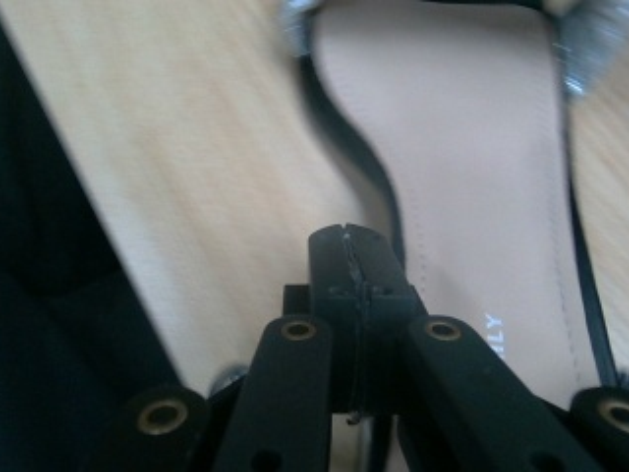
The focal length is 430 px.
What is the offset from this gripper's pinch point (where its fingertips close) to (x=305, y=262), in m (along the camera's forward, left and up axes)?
(0.031, 0.010, -0.002)

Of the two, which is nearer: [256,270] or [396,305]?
[396,305]

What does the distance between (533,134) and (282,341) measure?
123 millimetres

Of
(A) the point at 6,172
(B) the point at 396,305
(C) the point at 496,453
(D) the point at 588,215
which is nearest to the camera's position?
(C) the point at 496,453

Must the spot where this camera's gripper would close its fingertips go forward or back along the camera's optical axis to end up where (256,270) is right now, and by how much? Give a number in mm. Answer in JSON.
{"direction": "forward", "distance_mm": 31}

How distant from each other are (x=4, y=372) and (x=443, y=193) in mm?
175

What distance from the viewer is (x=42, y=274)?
0.194m

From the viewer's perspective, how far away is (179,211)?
0.490ft

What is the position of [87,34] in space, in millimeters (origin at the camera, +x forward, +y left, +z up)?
(165, 89, 79)

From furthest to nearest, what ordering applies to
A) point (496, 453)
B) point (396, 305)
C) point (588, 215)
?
point (588, 215), point (396, 305), point (496, 453)

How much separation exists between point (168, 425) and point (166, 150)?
0.390 feet

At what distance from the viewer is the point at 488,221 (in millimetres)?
142

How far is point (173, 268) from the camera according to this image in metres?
0.146

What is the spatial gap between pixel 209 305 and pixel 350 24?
0.376 feet

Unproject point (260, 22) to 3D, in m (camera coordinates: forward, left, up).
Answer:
(0.162, 0.021, 0.081)

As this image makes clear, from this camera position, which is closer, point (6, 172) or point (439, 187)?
point (439, 187)

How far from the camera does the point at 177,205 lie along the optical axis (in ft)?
0.491

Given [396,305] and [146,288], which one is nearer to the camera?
[396,305]

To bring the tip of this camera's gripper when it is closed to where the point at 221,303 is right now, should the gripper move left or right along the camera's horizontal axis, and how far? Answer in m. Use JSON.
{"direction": "left", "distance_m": 0.038}

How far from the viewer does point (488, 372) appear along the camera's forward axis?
0.201ft

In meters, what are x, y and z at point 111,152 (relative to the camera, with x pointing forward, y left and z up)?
(0.155, 0.075, 0.031)

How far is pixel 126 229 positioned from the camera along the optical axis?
14.9 centimetres

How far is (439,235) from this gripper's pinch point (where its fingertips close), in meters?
0.046

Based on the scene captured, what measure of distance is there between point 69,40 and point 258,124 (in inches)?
3.36

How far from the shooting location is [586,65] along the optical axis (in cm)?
15.1

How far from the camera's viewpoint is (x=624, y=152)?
0.145 m
